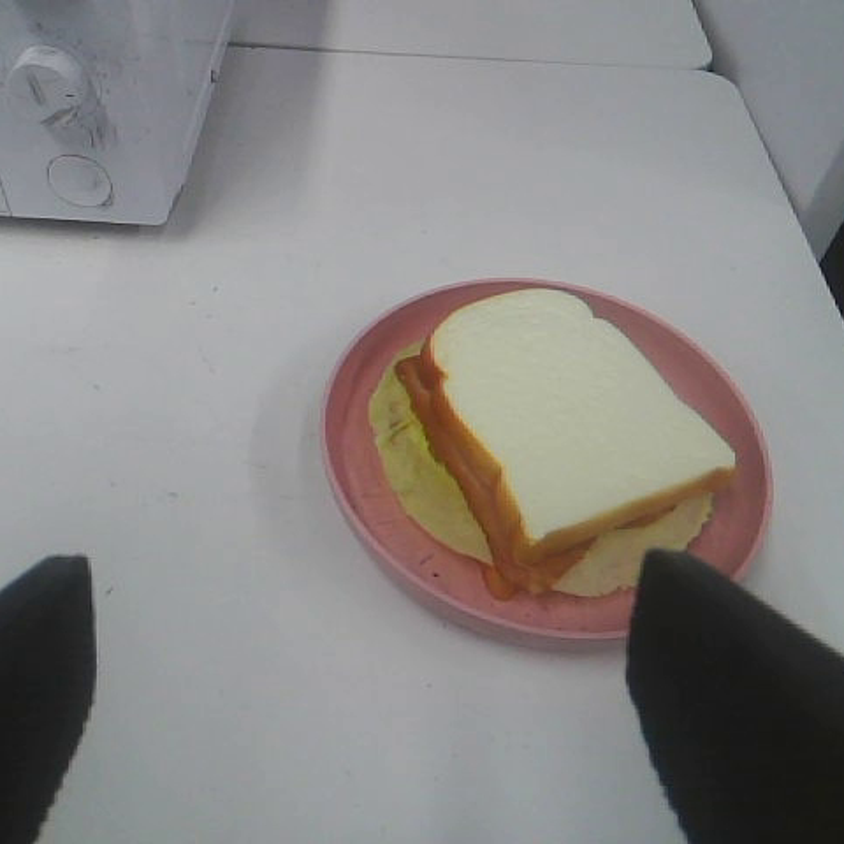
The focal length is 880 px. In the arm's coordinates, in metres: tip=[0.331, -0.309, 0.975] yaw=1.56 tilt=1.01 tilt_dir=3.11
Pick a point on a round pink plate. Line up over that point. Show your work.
Round pink plate: at (361, 461)
Spot straight below the gripper: below the image
Gap right in the image ≈ 0.012 m
Gap up in the image ≈ 0.174 m
Image right, in the arm's axes = (cos(yaw), sin(yaw)) = (cos(1.56), sin(1.56)) = (0.011, 1.000)
Image up, in the arm's axes = (-sin(yaw), cos(yaw)) = (-1.000, 0.011)
Move = gap right * image right + gap up * image up = 0.012 * (0.011, 1.000) + 0.174 * (-1.000, 0.011) = (-0.174, 0.014) m
New position = tip + move = (0.331, -0.309) + (-0.174, 0.014) = (0.157, -0.295) m
Distance to move = sqrt((-0.174)^2 + 0.014^2) = 0.175 m
Already lined up (within 0.02 m)? 0.175 >= 0.02, so no
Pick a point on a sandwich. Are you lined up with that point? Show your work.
Sandwich: at (567, 431)
Spot straight below the gripper: below the image
Gap right in the image ≈ 0.099 m
Gap up in the image ≈ 0.163 m
Image right, in the arm's axes = (cos(yaw), sin(yaw)) = (cos(1.56), sin(1.56)) = (0.011, 1.000)
Image up, in the arm's axes = (-sin(yaw), cos(yaw)) = (-1.000, 0.011)
Move = gap right * image right + gap up * image up = 0.099 * (0.011, 1.000) + 0.163 * (-1.000, 0.011) = (-0.162, 0.101) m
New position = tip + move = (0.331, -0.309) + (-0.162, 0.101) = (0.169, -0.208) m
Distance to move = sqrt((-0.162)^2 + 0.101^2) = 0.191 m
Lined up (within 0.02 m)? 0.191 >= 0.02, so no
